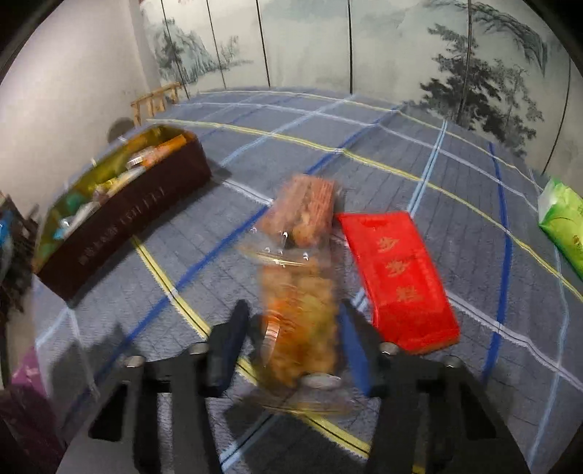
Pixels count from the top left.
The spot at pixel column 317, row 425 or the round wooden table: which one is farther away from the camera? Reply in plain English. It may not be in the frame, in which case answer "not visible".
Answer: not visible
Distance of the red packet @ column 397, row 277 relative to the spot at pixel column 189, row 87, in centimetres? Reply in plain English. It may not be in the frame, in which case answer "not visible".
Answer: Estimated: 209.3 centimetres.
